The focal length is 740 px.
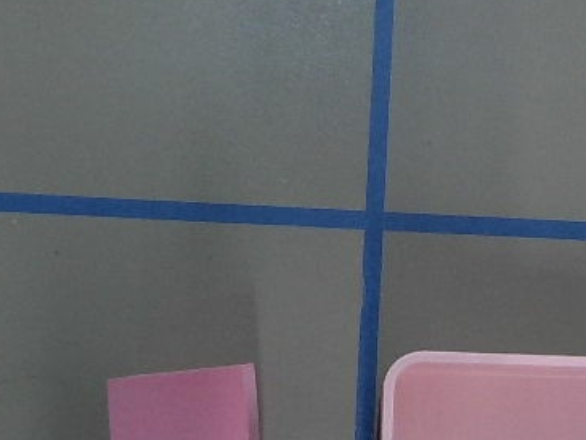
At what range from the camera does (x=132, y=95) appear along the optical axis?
41.3 centimetres

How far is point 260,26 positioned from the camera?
419 mm

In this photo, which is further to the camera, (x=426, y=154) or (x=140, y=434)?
(x=426, y=154)

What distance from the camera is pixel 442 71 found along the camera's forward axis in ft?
1.357

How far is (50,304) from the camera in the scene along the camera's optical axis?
39.6 cm

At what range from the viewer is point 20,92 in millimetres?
414

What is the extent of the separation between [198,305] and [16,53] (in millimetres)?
168

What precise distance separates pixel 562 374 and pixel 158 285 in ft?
0.724

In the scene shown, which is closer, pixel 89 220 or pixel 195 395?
pixel 195 395

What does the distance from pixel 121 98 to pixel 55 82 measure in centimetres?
3.6

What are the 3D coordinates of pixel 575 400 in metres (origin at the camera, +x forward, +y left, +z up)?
(0.381, -0.151, -0.096)

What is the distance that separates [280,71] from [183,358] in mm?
164

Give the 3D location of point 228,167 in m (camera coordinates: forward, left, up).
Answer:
(0.407, 0.034, 0.028)

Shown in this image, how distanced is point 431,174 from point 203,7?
0.507 feet

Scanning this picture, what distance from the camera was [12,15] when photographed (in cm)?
42.1

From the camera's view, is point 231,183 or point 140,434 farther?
point 231,183

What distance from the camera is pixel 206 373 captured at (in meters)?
0.331

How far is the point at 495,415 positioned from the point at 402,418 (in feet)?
0.163

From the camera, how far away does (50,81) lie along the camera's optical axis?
41.5 cm

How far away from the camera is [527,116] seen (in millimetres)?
409

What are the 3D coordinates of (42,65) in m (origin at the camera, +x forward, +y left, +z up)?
(0.416, 0.134, 0.083)
